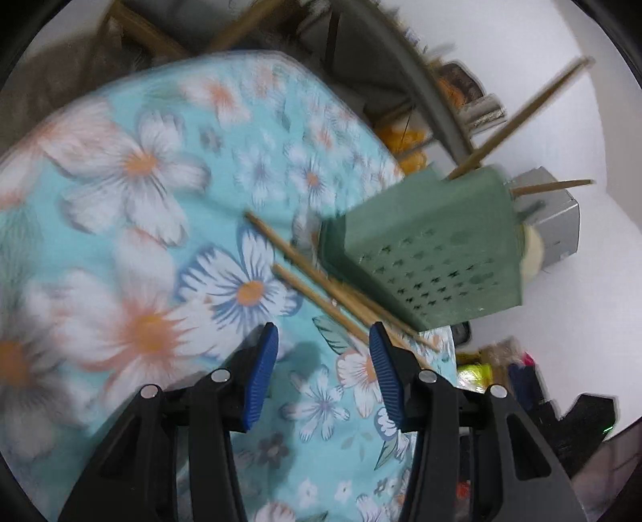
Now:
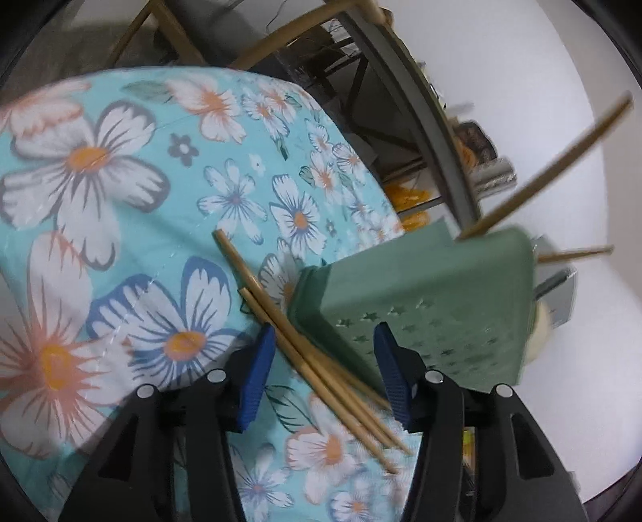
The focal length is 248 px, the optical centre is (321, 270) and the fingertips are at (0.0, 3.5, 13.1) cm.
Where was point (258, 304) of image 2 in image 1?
[294, 254]
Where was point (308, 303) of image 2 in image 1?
[333, 246]
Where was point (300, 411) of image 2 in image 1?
[342, 336]
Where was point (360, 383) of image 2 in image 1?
[384, 311]
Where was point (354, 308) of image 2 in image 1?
[371, 244]
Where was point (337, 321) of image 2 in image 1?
[359, 257]
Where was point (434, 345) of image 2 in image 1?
[442, 268]
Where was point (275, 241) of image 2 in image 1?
[297, 201]
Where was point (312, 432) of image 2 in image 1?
[354, 353]
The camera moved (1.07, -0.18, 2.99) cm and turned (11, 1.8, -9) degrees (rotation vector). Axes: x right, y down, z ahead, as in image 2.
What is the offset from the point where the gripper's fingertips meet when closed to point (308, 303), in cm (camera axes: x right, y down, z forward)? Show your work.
In image 1: (333, 246)
Lens distortion: small
Without the rotation = (333, 246) rotated by (-11, -1.8, 9) degrees = (325, 295)
Shift in x = 325 - 308 = 17 px
Pixels from centre = 325 - 321 = 4 px
Depth = (focal length * move right - pixels from centre * move ahead) / shift = (248 * 1.07 - 4 * 2.99) / 17 = (265.36 - 11.96) / 17 = 253.4 / 17 = 14.9 cm
Right of the camera = (x - centre x) * depth / focal length = (308 - 321) * 14.9 / 248 = -0.8 cm
Down from the camera = (y - centre y) * depth / focal length = (303 - 270) * 14.9 / 248 = 2.0 cm
From the fingertips = (right, down, depth) - fingertips = (-0.8, 2.0, 14.9) - (0.0, 3.5, 13.1) = (-0.8, -1.5, 1.8) cm
If I closed now, would that point be between the fingertips? no
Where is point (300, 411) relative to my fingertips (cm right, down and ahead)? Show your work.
In image 1: (342, 336)
Lens distortion: too large to triangulate
Estimated depth: about 11.4 cm
Right of the camera: about -1.1 cm
Down from the camera: about 7.4 cm
From the fingertips = (right, down, depth) - fingertips = (-1.1, 7.4, 11.4) - (0.0, 3.5, 13.1) = (-1.1, 3.9, -1.7) cm
If I closed now, would that point be between the fingertips? no
